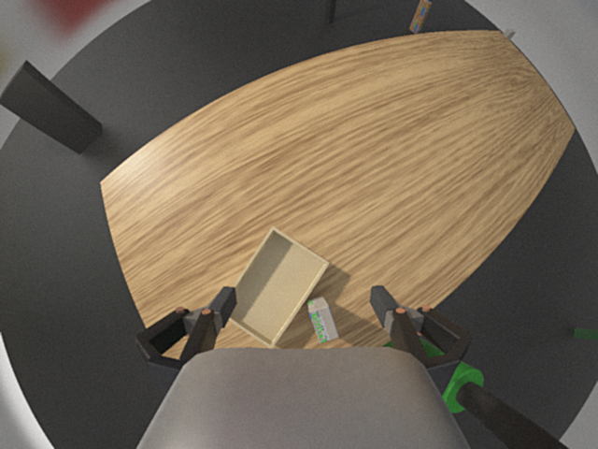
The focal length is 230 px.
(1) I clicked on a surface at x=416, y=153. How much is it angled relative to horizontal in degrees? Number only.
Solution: 0
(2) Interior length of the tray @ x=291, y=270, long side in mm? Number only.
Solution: 132
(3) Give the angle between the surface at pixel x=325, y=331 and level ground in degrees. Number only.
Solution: 0
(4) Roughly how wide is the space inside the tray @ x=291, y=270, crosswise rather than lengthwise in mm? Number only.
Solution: 82
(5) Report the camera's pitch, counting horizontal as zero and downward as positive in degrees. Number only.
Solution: 80
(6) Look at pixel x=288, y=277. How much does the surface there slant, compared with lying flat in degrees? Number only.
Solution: 0
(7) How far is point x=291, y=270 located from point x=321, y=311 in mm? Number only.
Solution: 96
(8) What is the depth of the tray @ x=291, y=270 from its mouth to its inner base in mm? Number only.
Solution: 19
